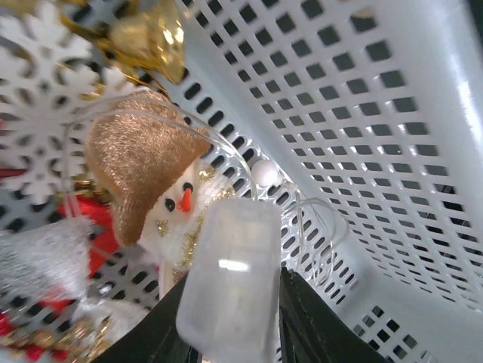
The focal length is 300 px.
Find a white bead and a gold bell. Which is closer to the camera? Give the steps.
White bead: pixel (266, 175), depth ≈ 17.2 cm
Gold bell: pixel (145, 41), depth ≈ 12.5 cm
Depths: 12.5 < 17.2
Answer: gold bell
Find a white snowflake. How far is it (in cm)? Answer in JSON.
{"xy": [42, 91], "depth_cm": 11.3}
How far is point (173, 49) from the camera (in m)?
0.137
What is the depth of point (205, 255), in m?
0.081
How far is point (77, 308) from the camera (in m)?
0.151
